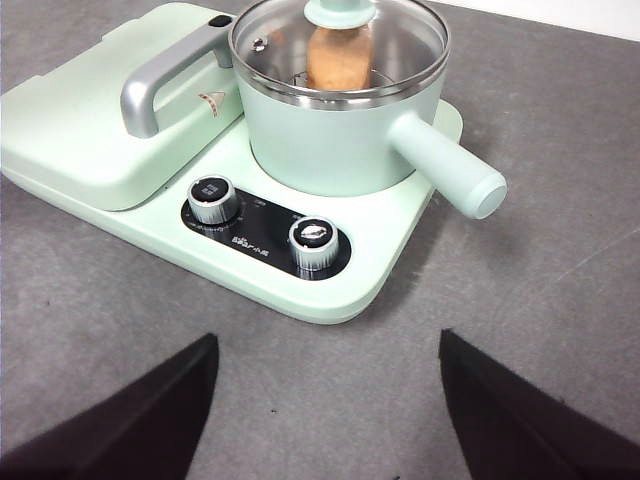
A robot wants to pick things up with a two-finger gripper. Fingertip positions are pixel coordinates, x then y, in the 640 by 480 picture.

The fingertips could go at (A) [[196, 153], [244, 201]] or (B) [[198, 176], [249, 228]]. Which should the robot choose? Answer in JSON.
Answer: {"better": "B", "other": "slips"}

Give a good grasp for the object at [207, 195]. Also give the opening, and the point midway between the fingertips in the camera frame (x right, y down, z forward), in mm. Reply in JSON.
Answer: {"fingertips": [[185, 181], [245, 232]], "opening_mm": 75, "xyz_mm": [-85, -24, 337]}

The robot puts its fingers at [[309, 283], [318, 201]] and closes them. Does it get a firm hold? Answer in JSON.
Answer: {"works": false, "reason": "blocked"}

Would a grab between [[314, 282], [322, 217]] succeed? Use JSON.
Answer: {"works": true}

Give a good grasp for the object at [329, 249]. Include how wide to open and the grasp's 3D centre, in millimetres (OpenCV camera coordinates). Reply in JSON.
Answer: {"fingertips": [[274, 249], [352, 246]], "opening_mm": 54, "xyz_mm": [-10, 7, 312]}

